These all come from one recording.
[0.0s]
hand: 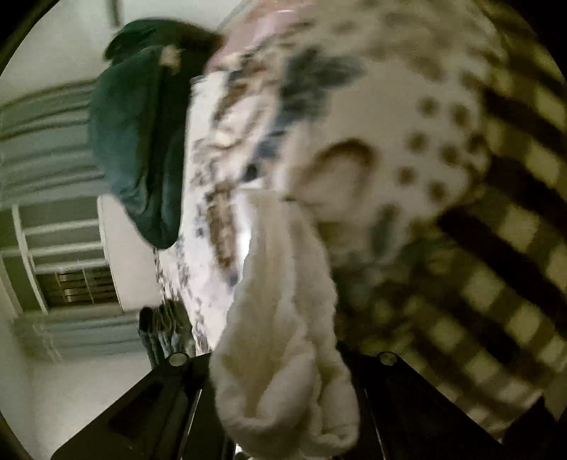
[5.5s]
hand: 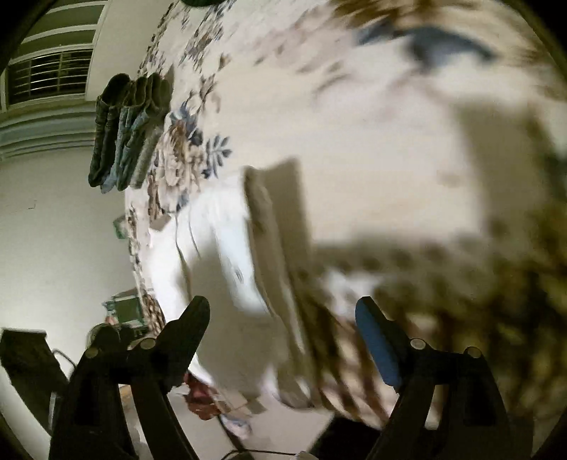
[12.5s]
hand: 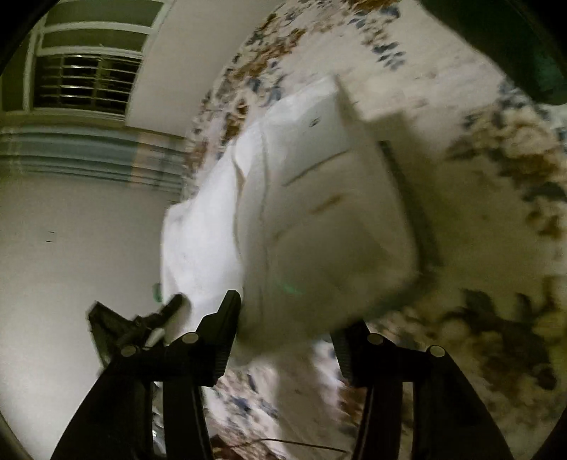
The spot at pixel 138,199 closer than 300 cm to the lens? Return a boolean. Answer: True
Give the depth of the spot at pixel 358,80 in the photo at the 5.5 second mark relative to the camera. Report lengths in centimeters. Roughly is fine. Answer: 12 cm
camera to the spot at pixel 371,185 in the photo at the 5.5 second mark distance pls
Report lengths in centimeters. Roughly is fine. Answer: 13 cm
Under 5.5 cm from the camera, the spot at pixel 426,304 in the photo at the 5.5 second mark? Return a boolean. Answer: False
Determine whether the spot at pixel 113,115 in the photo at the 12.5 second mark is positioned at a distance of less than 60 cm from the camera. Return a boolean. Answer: False
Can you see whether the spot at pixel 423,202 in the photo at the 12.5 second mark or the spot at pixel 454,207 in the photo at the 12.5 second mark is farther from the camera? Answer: The spot at pixel 423,202 in the photo at the 12.5 second mark
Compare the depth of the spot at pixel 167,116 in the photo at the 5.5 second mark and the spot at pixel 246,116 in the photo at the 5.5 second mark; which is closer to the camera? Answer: The spot at pixel 246,116 in the photo at the 5.5 second mark
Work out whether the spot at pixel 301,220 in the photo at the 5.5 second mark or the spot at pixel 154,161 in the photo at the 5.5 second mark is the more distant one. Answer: The spot at pixel 154,161 in the photo at the 5.5 second mark
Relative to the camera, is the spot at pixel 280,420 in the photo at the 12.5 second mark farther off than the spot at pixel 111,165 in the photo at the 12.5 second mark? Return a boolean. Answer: False
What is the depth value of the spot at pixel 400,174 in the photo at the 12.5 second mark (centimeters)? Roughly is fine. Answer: 21 cm
